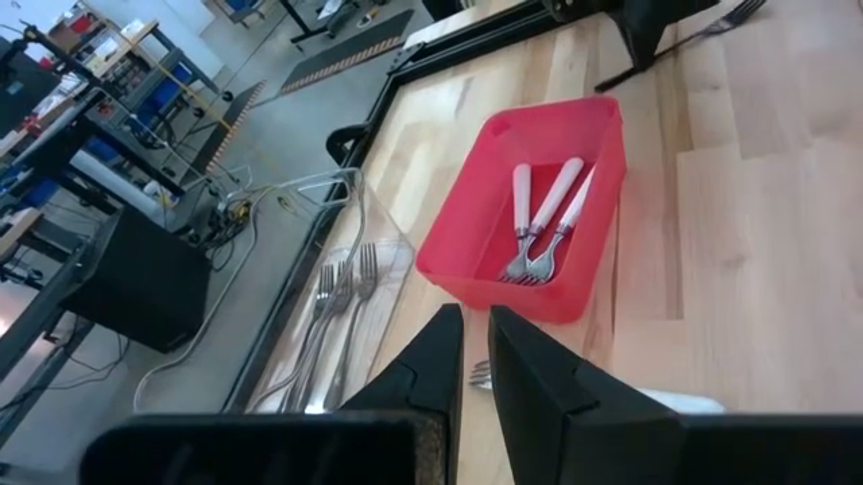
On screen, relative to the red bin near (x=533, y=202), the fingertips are lower.
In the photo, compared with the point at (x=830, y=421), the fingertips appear higher.
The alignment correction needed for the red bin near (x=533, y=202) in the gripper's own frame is 8.1 cm to the right and 4.6 cm down.
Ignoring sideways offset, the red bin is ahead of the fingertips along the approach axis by 30.5 cm.
